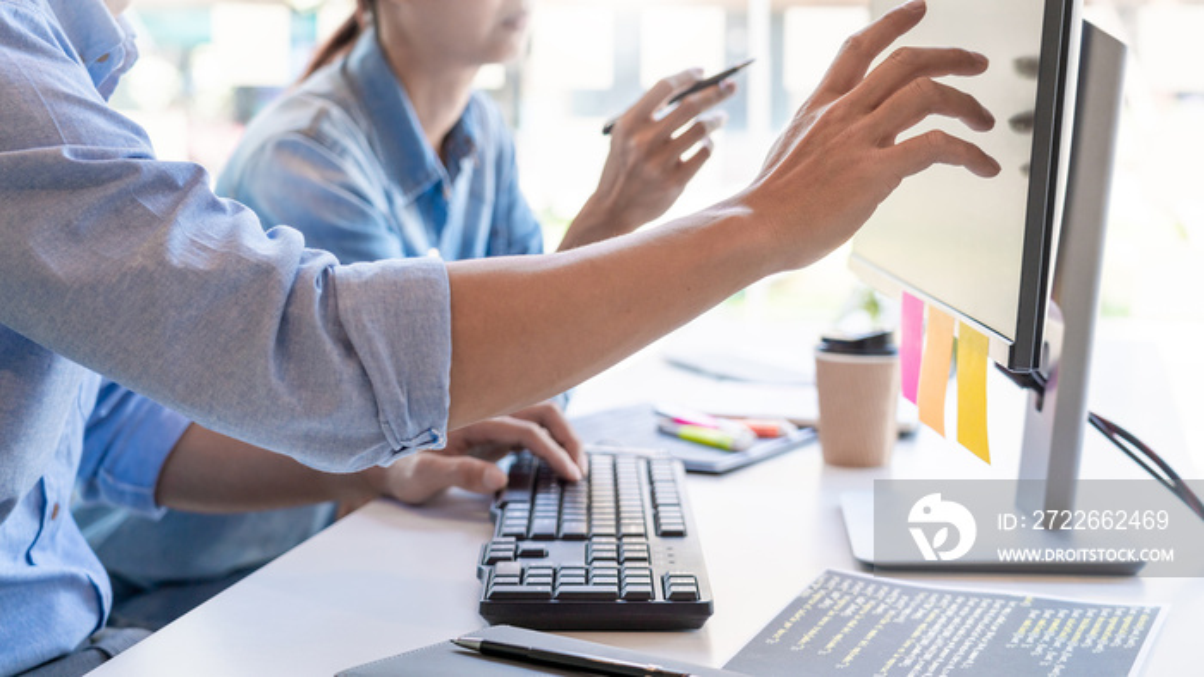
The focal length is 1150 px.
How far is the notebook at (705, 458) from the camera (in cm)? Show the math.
Edges: (572, 419), (789, 451)
Physical size parallel to the image plane ≈ 22.7 cm
Apparent size = √((789 - 572)² + (451 - 419)²) = 219 px
Distance from the camera = focal length × physical size / apparent size = 1150 × 22.7 / 219 = 119.2 cm
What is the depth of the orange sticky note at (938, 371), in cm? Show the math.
Edges: (941, 311), (930, 428)
Physical size parallel to the image plane ≈ 9.0 cm
Apparent size = √((941 - 930)² + (428 - 311)²) = 118 px
Distance from the camera = focal length × physical size / apparent size = 1150 × 9.0 / 118 = 87.7 cm
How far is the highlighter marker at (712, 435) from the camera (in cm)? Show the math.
Edges: (658, 428), (753, 442)
Physical size parallel to the image plane ≈ 9.8 cm
Apparent size = √((753 - 658)² + (442 - 428)²) = 96 px
Distance from the camera = focal length × physical size / apparent size = 1150 × 9.8 / 96 = 117.4 cm
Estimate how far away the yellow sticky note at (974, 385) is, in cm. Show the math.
Edges: (971, 328), (974, 454)
Physical size parallel to the image plane ≈ 8.9 cm
Apparent size = √((974 - 971)² + (454 - 328)²) = 126 px
Distance from the camera = focal length × physical size / apparent size = 1150 × 8.9 / 126 = 81.2 cm
